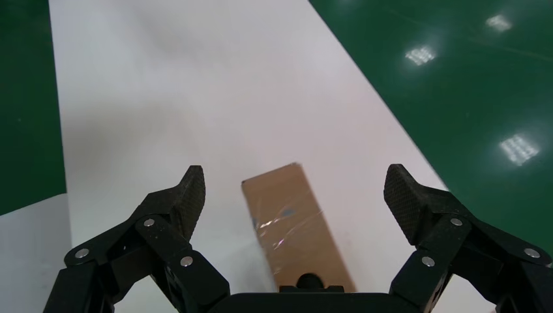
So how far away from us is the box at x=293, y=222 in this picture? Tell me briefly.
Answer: In camera coordinates, the box at x=293, y=222 has a depth of 21.0 centimeters.
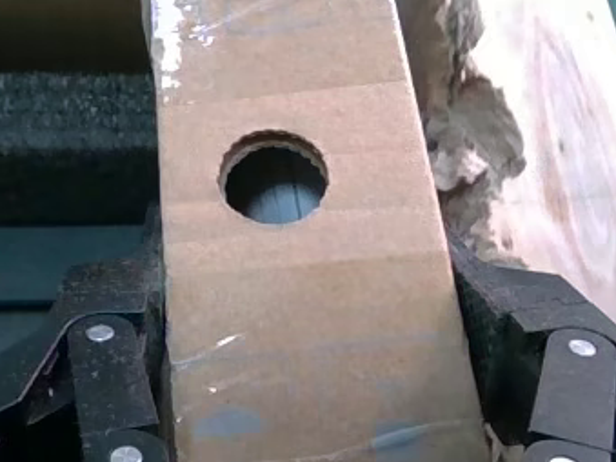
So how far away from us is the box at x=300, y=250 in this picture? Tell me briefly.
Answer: In camera coordinates, the box at x=300, y=250 has a depth of 13.7 centimeters.
